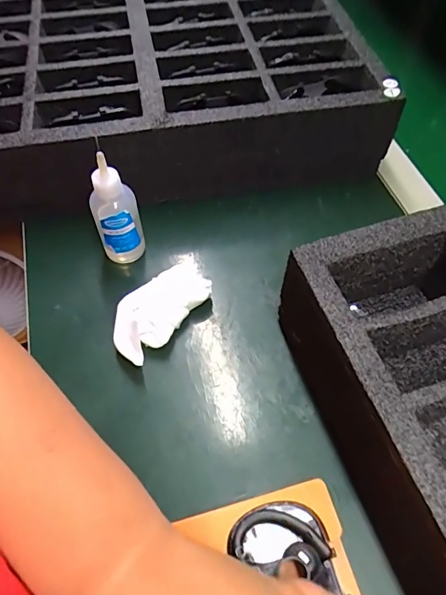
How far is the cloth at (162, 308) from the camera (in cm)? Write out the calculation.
Edges: (115, 347), (199, 270)
Real size ≈ 8.9 cm
Size in the image = √((199 − 115)² + (347 − 270)²) = 114 px
Focal length ≈ 430 px
Distance = focal length × real size ÷ size in the image = 430 × 8.9 ÷ 114 = 33.6 cm
